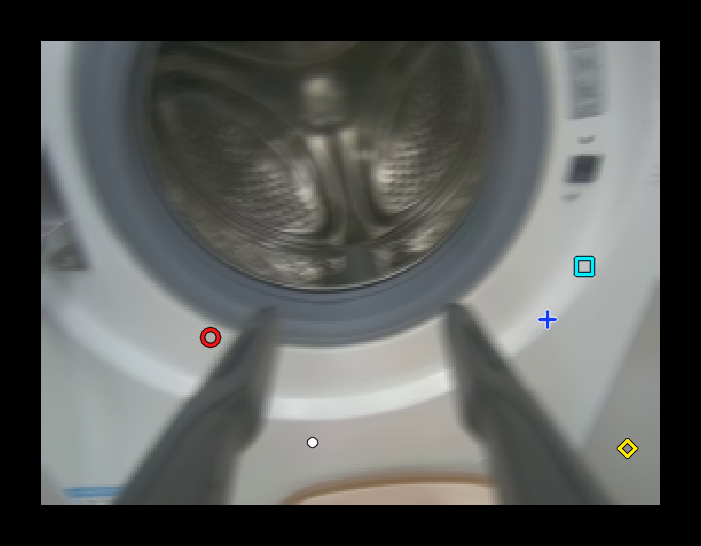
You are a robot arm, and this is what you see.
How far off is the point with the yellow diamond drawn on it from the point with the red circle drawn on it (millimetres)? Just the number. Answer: 705
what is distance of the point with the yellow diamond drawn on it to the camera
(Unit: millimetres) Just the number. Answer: 662
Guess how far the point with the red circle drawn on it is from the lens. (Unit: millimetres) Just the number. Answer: 380
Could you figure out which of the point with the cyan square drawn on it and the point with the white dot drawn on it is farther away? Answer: point with the white dot drawn on it
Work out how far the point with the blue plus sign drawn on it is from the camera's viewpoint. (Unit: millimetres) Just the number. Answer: 384
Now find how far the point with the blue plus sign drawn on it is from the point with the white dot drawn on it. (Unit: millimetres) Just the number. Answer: 296
